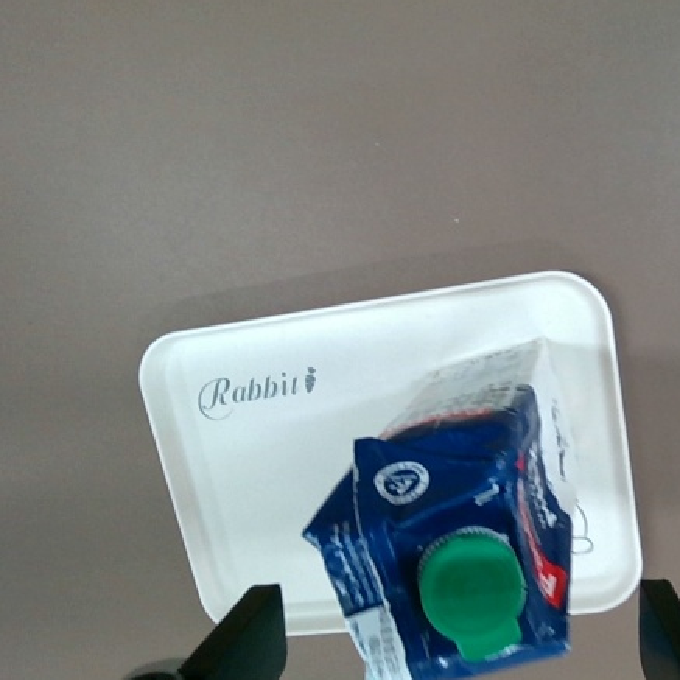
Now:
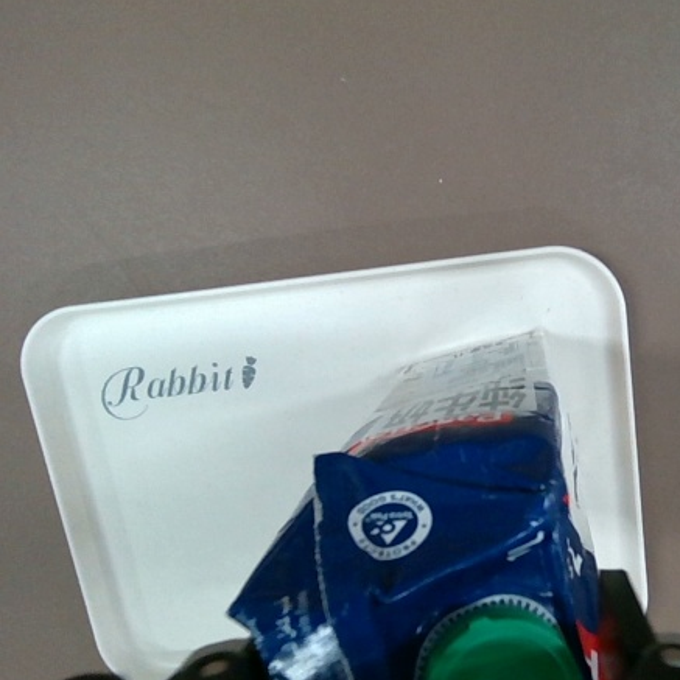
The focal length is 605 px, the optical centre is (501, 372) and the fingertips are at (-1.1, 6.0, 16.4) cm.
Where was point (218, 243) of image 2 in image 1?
[283, 277]
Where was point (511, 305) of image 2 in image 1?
[518, 320]
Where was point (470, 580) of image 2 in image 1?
[452, 516]
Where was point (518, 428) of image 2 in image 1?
[491, 419]
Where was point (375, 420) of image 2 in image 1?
[402, 415]
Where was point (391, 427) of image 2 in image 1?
[409, 419]
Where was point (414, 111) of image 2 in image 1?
[434, 165]
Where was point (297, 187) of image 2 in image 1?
[343, 231]
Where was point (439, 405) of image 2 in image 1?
[445, 403]
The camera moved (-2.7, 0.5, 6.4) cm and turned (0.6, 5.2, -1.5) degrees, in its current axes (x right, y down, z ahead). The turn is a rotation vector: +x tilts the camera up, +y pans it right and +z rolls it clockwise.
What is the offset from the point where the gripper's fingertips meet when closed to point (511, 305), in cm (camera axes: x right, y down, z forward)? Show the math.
Same point in image 1: (518, 320)
Lens distortion: small
Corrected for the turn = (518, 320) rotated by (-0.6, -5.2, 1.5) degrees = (464, 326)
Disparity in x = 464 − 511 = -47 px
Pixels from centre = 464 − 501 = -37 px
Depth = (focal length × move right − pixels from centre × move ahead) ÷ disparity = (605 × (-2.7) − (-37) × 6.4) ÷ (-47) = (-1633.5 − (-236.8)) ÷ (-47) = -1396.7 ÷ (-47) = 29.7 cm
Right of the camera = (x − centre x) × depth ÷ focal length = (511 − 501) × 29.7 ÷ 605 = 0.5 cm
Down from the camera = (y − centre y) × depth ÷ focal length = (305 − 372) × 29.7 ÷ 605 = -3.3 cm
Offset = (right, down, depth) − fingertips = (0.5, -3.3, 29.7) − (-1.1, 6.0, 16.4) = (1.6, -9.3, 13.3) cm
If I closed now, would that point be between the fingertips? no
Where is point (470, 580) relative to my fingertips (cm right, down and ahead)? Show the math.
Same point in image 1: (452, 516)
Lens distortion: small
Corrected for the turn = (452, 516) rotated by (-0.6, -5.2, 1.5) degrees = (392, 522)
Disparity in x = 392 − 470 = -78 px
Pixels from centre = 392 − 501 = -109 px
Depth = (focal length × move right − pixels from centre × move ahead) ÷ disparity = (605 × (-2.7) − (-109) × 6.4) ÷ (-78) = (-1633.5 − (-697.6)) ÷ (-78) = -935.9 ÷ (-78) = 12.0 cm
Right of the camera = (x − centre x) × depth ÷ focal length = (470 − 501) × 12.0 ÷ 605 = -0.6 cm
Down from the camera = (y − centre y) × depth ÷ focal length = (580 − 372) × 12.0 ÷ 605 = 4.1 cm
Offset = (right, down, depth) − fingertips = (-0.6, 4.1, 12.0) − (-1.1, 6.0, 16.4) = (0.5, -1.9, -4.4) cm
If I closed now, would that point be between the fingertips? no
